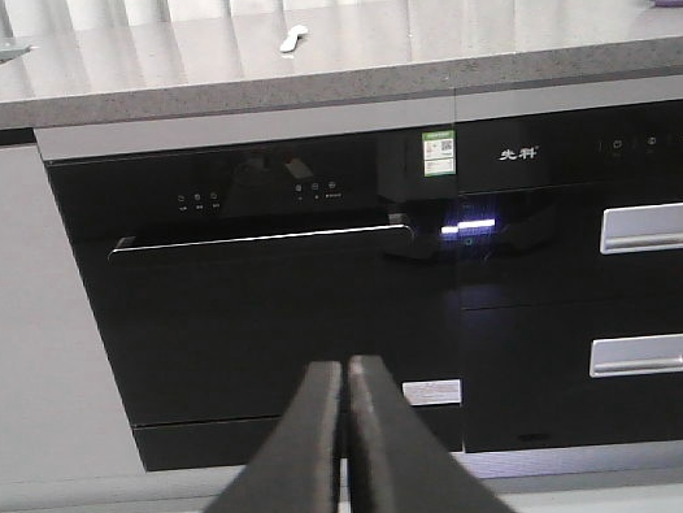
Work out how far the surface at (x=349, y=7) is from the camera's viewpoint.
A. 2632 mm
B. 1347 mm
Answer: B
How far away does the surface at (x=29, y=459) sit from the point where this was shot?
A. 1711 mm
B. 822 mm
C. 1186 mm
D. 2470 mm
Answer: C
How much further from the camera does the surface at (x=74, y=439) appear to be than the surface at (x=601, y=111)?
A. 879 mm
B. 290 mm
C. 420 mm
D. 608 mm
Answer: B
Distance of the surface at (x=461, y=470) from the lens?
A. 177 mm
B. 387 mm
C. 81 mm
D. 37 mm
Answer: C
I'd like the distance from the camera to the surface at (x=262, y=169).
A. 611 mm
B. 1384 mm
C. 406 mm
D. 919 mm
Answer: D
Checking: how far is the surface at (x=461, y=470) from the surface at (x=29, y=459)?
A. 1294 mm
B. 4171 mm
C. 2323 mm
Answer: A
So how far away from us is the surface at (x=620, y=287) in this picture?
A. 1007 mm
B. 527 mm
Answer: A
